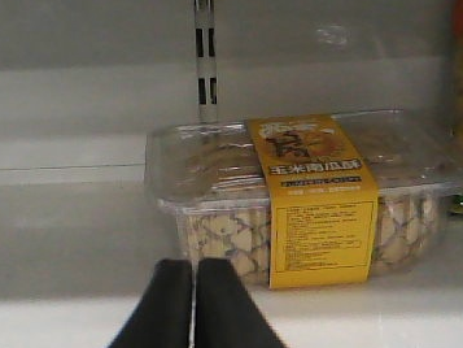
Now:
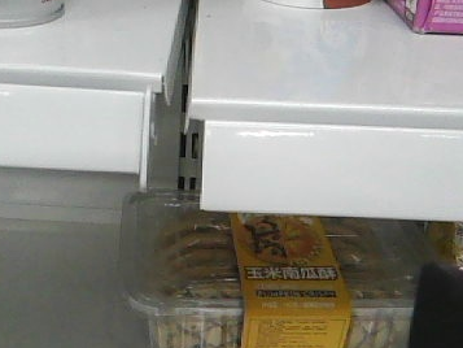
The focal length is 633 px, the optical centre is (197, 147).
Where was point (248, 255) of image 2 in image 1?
[271, 159]
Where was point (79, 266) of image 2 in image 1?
[110, 214]
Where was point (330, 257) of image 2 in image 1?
[352, 153]
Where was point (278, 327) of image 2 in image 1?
[306, 218]
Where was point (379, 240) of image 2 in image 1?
[402, 141]
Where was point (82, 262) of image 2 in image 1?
[112, 210]
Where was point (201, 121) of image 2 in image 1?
out of view
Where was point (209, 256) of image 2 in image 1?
[233, 165]
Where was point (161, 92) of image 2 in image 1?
out of view
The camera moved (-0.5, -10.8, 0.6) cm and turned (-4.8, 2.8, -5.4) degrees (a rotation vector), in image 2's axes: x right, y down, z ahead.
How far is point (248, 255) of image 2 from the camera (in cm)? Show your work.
Match in image 1: (271, 159)
Lens distortion: small
With the camera's turn undone = (271, 159) rotated by (4.8, -2.8, 5.4) degrees = (241, 111)
Shift in y = 111 - 255 = -144 px
Pixels from centre = 111 - 147 = -36 px
Depth = (focal length · move down - pixels from centre · move ahead) / shift = (633 · (-10.8) - (-36) · 0.6) / (-144) = (-6836.4 - (-21.6)) / (-144) = -6814.8 / (-144) = 47.3 cm
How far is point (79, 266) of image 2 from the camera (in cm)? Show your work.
Match in image 1: (110, 214)
Lens distortion: small
With the camera's turn undone = (110, 214) rotated by (4.8, -2.8, 5.4) degrees = (75, 151)
Shift in y = 151 - 266 = -115 px
Pixels from centre = 151 - 147 = 4 px
Depth = (focal length · move down - pixels from centre · move ahead) / shift = (633 · (-10.8) - 4 · 0.6) / (-115) = (-6836.4 - 2.4) / (-115) = -6838.8 / (-115) = 59.5 cm
